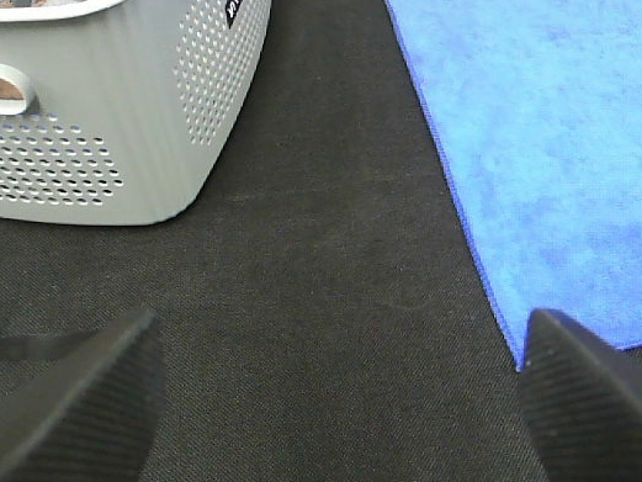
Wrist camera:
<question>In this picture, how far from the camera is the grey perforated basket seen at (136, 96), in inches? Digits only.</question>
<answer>14.0</answer>
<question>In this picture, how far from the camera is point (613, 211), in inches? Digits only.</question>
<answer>17.7</answer>
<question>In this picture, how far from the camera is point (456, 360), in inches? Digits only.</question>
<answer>15.2</answer>
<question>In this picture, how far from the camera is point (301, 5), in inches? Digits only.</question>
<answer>24.5</answer>
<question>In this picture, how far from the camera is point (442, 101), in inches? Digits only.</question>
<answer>20.8</answer>
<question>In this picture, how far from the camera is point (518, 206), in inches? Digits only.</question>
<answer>17.9</answer>
